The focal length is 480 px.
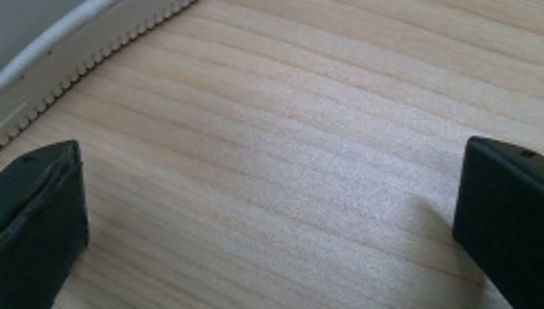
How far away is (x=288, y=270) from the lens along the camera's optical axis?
0.100m

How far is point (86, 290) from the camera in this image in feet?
0.310

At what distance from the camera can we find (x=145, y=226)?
0.101 metres

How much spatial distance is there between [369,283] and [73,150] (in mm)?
64

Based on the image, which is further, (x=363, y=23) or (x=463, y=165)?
(x=363, y=23)

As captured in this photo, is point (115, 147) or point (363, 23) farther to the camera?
point (363, 23)

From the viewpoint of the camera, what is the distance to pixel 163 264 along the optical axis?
9.8 cm

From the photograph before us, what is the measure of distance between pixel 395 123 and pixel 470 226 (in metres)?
0.035

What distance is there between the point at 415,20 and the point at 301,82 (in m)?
0.039

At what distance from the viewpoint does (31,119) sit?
108mm

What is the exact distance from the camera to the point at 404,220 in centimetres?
10.7

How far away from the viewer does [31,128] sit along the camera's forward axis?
0.360ft

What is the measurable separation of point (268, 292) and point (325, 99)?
49mm

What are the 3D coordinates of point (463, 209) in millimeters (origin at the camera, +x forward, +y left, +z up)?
(92, -35, -10)

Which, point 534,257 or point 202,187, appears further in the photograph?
point 202,187

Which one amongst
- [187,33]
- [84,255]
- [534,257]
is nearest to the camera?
[534,257]

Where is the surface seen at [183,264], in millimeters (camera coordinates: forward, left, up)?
(99, 19, -23)

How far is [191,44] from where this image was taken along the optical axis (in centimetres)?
12.4

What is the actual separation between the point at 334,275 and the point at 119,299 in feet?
0.144

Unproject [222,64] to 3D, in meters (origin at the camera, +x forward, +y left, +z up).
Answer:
(0.122, 0.013, 0.023)

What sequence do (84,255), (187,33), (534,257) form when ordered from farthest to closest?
(187,33), (84,255), (534,257)

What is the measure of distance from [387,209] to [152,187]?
0.052m

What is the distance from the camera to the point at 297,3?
13.4 centimetres
